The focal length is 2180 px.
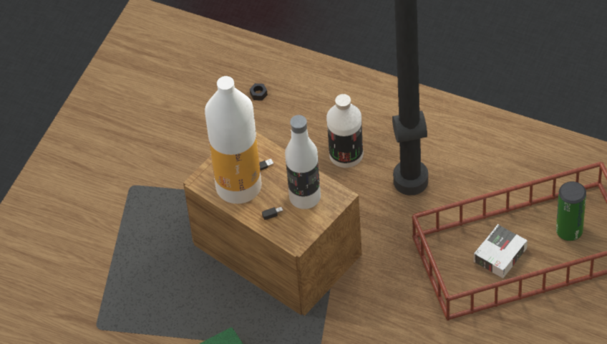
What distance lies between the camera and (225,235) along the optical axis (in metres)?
4.192

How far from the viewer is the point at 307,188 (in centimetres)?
406.4

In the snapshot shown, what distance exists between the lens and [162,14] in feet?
15.378

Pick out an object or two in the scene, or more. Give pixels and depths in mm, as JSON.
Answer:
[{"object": "bottle", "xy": [302, 166], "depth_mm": 4008}, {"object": "nut", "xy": [258, 88], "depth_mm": 4543}]

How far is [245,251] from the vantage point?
4.185m

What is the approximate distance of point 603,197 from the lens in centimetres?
433.3

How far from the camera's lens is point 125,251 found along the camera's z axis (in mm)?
4322

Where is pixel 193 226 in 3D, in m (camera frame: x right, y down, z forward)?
(-0.215, 0.106, 4.263)

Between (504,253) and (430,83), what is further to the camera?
(430,83)

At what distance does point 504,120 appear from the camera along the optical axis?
446.9cm

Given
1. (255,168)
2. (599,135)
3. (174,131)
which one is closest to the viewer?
(255,168)

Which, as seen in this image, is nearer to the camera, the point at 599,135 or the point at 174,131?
the point at 174,131

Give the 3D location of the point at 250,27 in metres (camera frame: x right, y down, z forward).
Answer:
(-0.144, -0.389, 5.871)

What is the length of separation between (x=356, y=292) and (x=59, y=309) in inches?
22.92

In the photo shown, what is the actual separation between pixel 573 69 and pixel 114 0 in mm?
1265

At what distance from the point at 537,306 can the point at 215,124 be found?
744 millimetres

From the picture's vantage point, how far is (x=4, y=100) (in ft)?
18.912

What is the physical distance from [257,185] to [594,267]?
2.246 feet
